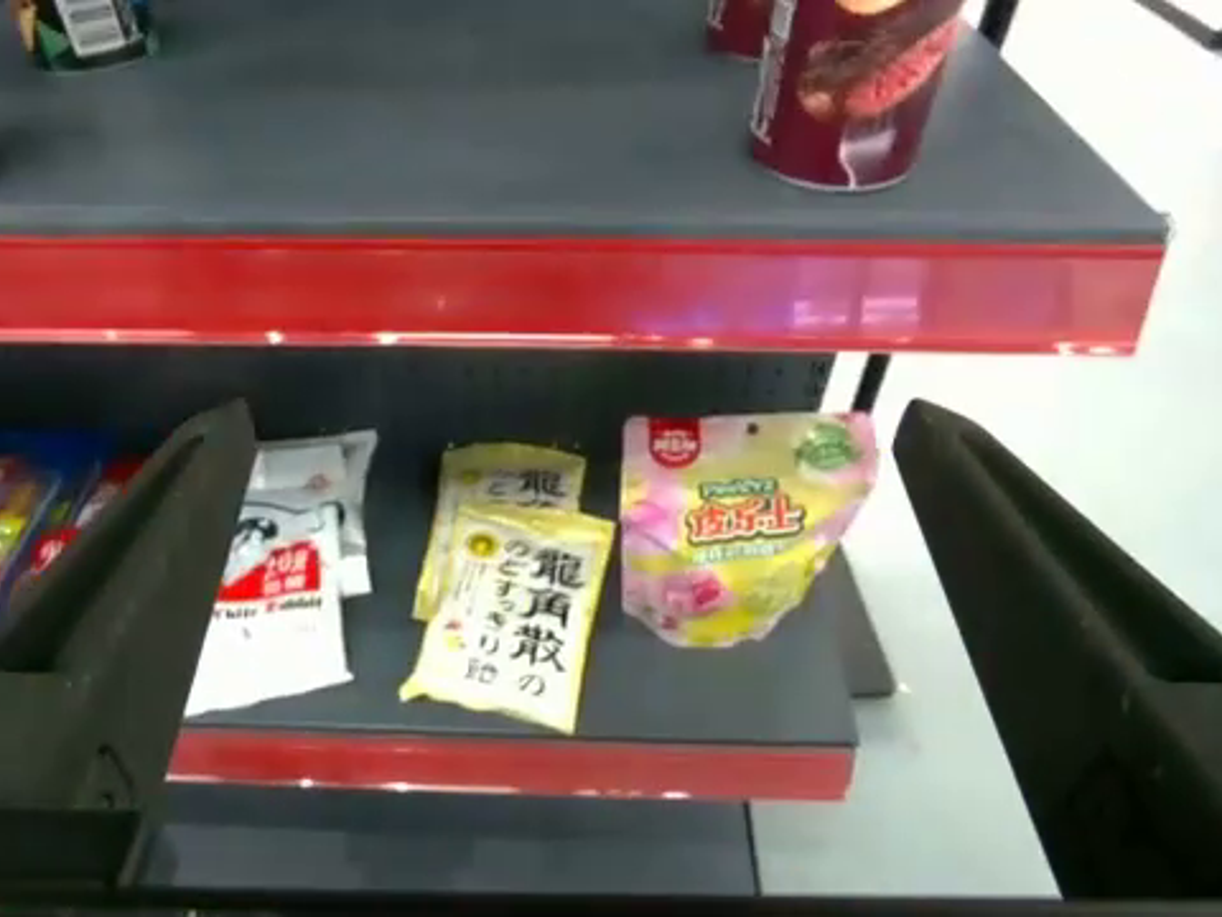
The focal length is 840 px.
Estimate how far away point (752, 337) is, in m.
0.31
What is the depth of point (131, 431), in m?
0.82
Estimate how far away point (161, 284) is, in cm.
31.2
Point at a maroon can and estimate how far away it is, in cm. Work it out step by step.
Pixel: (856, 52)
Opposite edges: (761, 70), (931, 102)
Apparent span = √((931 − 761)² + (102 − 70)²) = 173 px
True span ≈ 6.1 cm
Depth = focal length × true span / apparent span = 840 × 6.1 / 173 = 29.6 cm
